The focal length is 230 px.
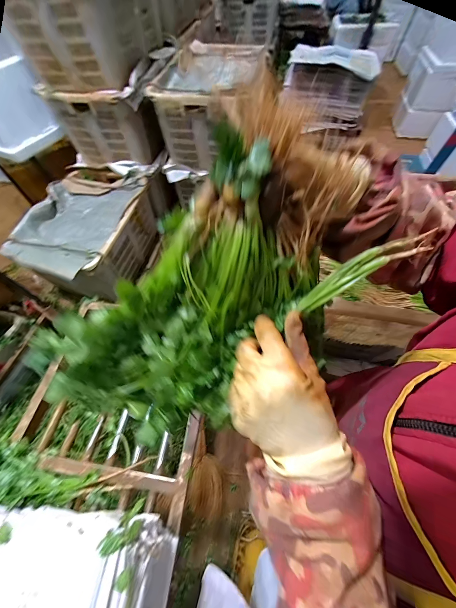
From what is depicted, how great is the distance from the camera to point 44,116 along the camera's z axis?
47.82 inches

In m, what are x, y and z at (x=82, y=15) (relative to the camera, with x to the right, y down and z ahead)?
(-0.545, -1.078, 0.850)

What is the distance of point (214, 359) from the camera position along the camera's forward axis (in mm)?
239

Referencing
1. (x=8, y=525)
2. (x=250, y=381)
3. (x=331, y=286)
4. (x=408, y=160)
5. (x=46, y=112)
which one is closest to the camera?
(x=250, y=381)

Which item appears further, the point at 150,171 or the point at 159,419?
the point at 150,171

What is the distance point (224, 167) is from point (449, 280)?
28.1cm

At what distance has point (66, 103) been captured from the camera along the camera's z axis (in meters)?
1.09

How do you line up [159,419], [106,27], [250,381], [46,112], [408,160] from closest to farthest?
[250,381]
[159,419]
[106,27]
[46,112]
[408,160]

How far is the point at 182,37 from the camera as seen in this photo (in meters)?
1.40

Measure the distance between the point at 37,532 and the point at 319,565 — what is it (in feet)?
1.32

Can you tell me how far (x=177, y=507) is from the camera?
474mm

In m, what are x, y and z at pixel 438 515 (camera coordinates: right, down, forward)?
(0.147, 0.148, 0.160)

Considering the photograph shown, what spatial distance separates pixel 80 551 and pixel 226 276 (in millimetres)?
435

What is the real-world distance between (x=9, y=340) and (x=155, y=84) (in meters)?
1.50

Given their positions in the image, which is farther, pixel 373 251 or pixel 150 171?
pixel 150 171

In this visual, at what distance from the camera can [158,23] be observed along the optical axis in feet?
4.14

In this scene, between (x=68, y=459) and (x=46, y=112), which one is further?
(x=46, y=112)

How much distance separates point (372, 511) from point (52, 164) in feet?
6.51

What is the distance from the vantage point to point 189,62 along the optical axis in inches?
57.16

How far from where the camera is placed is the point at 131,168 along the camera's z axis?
1.28 metres

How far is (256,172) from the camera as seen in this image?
0.16 m

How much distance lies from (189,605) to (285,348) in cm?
134.3

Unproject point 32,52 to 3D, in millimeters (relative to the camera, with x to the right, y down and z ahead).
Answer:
(-861, -1105, 1002)
